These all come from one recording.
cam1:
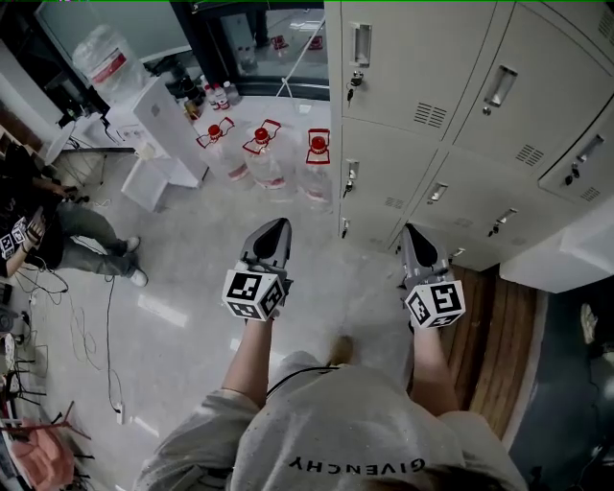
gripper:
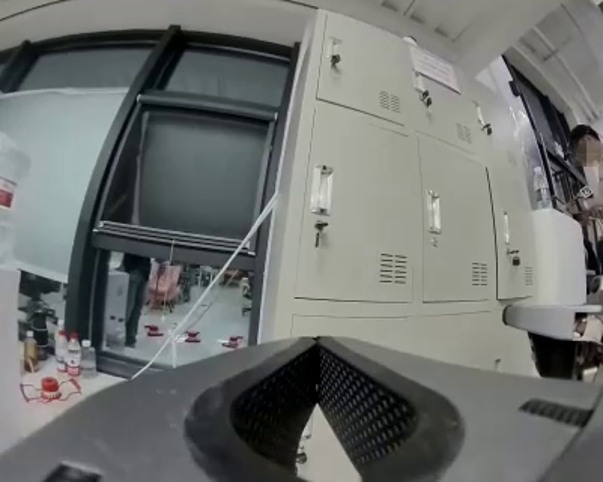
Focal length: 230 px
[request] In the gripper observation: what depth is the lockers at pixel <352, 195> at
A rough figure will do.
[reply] Roughly 18 in from the viewpoint.
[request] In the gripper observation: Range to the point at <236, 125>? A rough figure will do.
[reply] Somewhere near 50 in.
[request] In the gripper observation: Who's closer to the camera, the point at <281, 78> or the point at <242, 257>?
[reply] The point at <242, 257> is nearer.
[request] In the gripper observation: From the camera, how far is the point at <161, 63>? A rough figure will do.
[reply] I'd estimate 46 in.
